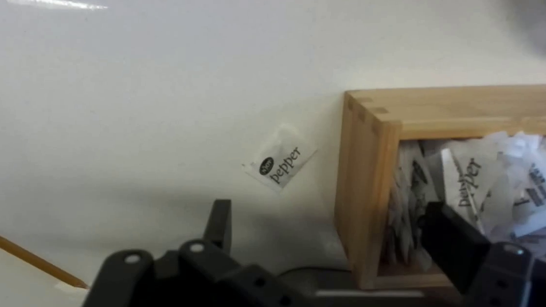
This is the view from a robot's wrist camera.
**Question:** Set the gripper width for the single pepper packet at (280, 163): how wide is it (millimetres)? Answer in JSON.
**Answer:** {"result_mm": 38}

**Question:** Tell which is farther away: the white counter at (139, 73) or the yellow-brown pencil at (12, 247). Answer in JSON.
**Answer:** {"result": "yellow-brown pencil"}

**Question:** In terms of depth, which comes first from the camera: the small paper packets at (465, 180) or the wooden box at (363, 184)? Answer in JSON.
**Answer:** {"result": "small paper packets"}

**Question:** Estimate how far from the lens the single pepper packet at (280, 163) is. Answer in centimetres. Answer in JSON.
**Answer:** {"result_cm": 21.6}

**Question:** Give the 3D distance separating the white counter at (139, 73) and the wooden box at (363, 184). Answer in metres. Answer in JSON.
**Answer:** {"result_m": 0.129}

